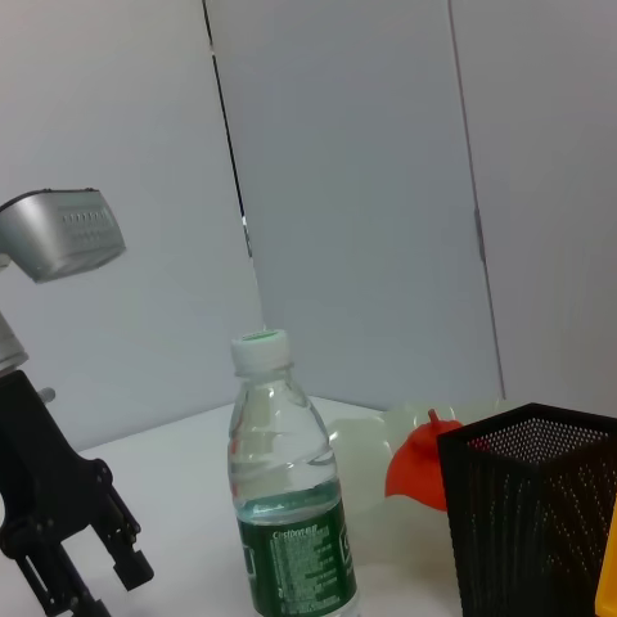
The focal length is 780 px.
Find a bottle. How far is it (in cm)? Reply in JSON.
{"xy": [284, 485], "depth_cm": 40.9}
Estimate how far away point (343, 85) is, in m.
0.799
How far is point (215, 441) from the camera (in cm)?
87.4
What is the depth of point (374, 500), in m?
0.602
